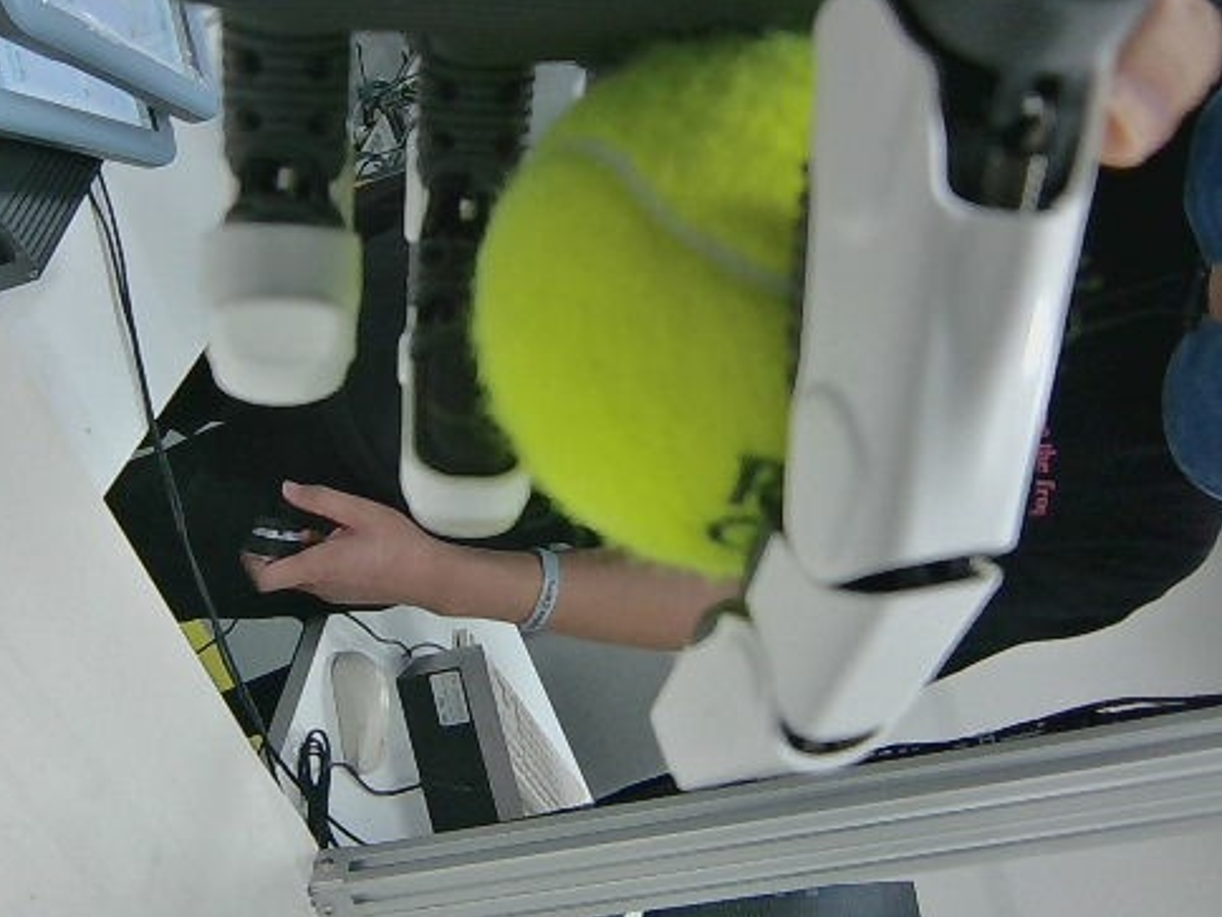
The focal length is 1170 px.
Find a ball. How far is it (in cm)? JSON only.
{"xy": [637, 284], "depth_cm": 10.9}
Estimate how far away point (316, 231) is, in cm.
14.0
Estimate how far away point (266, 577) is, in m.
0.89
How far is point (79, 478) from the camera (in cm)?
60.7
